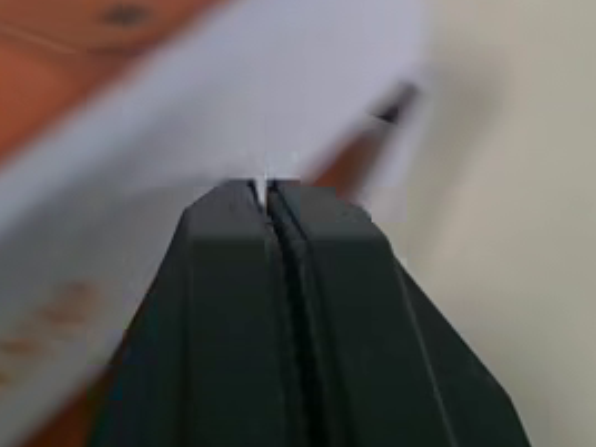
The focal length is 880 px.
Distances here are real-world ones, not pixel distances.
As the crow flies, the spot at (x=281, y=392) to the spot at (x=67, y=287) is 45 millimeters.
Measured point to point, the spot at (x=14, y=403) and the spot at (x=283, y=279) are 42 millimeters apart.
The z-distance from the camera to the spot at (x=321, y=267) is 74 millimeters.
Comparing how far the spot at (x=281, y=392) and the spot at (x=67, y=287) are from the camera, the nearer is the spot at (x=281, y=392).
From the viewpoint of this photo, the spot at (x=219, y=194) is 87 millimeters away.
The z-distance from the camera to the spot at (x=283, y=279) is 77 millimeters.
